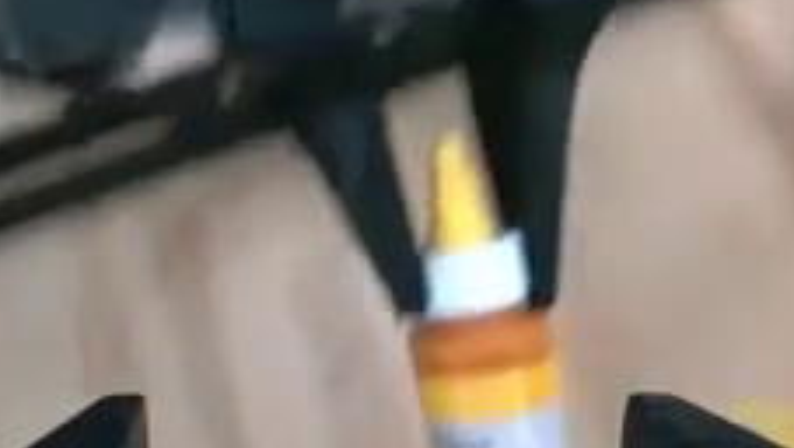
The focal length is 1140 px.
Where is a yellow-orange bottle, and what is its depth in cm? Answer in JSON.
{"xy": [484, 344], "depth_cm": 25.7}
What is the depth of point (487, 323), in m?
0.257
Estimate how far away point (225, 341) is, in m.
0.663
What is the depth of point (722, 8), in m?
0.699
